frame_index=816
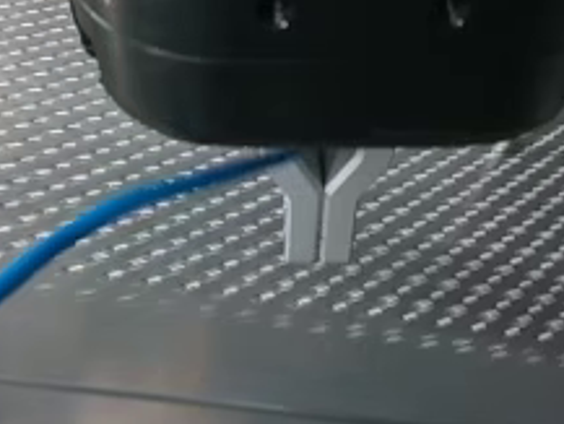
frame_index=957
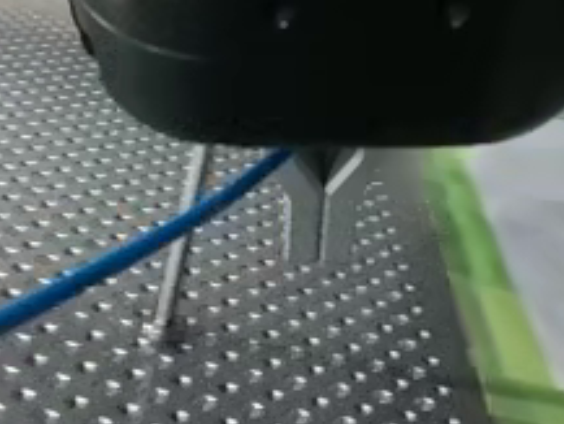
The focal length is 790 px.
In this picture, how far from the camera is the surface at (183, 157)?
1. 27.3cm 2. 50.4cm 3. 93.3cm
2
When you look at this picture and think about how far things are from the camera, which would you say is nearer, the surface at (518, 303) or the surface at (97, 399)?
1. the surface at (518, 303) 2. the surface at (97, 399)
2
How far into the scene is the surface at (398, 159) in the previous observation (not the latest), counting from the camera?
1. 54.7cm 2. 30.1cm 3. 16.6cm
1
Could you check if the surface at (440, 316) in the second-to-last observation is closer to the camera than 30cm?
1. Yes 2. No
2
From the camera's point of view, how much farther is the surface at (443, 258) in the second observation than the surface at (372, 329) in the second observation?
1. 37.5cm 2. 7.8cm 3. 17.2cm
2
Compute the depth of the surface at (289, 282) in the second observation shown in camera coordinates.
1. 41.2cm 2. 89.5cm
1
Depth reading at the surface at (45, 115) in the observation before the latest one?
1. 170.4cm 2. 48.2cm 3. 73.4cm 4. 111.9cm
2
